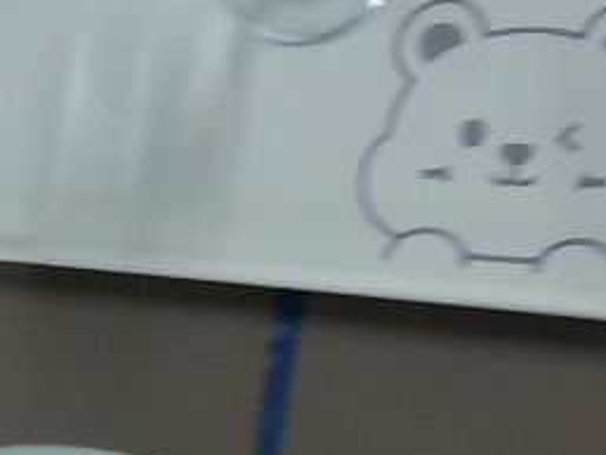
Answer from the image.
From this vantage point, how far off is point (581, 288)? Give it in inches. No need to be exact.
approx. 12 inches
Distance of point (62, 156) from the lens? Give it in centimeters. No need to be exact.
approx. 38 centimeters
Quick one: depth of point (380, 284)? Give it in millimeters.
approx. 332 millimeters
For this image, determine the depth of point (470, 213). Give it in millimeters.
approx. 328 millimeters
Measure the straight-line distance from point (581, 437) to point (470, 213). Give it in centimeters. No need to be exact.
approx. 7 centimeters
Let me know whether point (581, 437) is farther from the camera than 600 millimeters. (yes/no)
no
